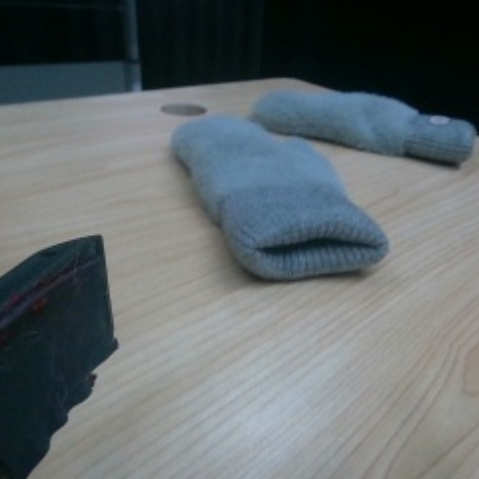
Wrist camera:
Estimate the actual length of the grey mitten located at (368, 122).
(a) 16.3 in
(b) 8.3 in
b
